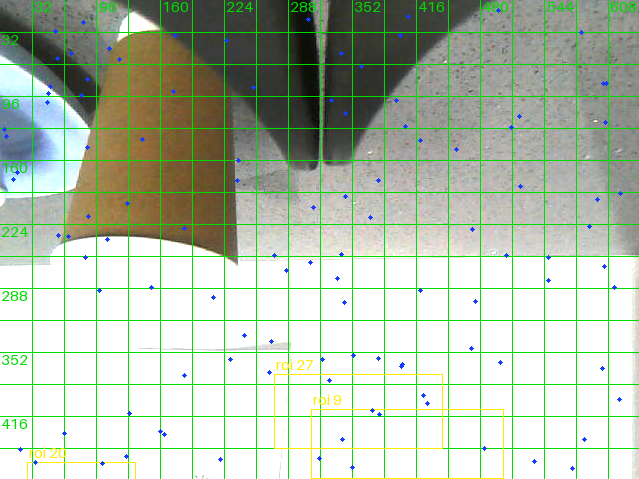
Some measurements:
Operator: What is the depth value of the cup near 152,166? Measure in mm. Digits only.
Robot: 235
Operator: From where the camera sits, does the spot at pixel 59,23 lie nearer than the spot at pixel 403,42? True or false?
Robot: false
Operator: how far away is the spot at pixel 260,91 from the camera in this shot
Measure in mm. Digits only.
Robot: 84
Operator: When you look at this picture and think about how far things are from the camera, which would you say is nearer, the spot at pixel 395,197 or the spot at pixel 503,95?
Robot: spot at pixel 503,95
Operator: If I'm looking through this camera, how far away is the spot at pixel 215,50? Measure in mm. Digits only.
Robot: 73
